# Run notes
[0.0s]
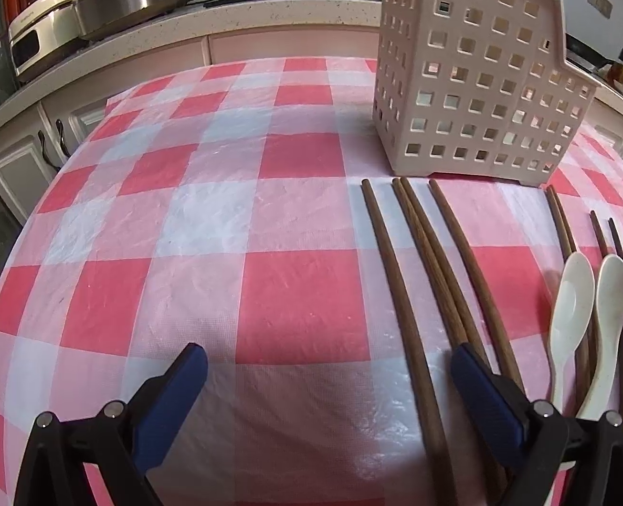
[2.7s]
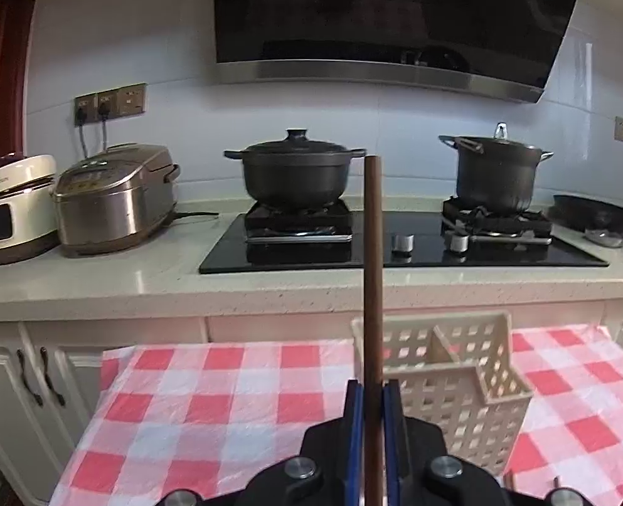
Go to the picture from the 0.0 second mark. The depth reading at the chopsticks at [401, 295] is 13.1 cm.
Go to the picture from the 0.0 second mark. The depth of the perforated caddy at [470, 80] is 12.5 cm.
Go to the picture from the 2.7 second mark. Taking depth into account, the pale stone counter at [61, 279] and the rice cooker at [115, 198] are 19.9 cm apart.
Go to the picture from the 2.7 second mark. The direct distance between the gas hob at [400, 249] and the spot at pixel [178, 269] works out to 39.0 cm.
